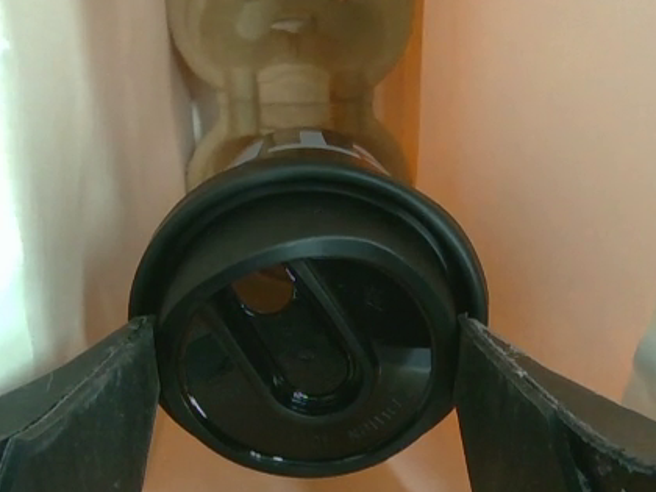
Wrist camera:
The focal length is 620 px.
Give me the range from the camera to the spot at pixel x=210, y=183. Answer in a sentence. The spot at pixel x=210, y=183 has a depth from the camera of 14.0 cm.
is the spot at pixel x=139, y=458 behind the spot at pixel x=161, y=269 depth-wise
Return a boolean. False
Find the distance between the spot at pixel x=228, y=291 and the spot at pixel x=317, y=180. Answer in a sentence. The spot at pixel x=228, y=291 and the spot at pixel x=317, y=180 are 3.2 cm apart.
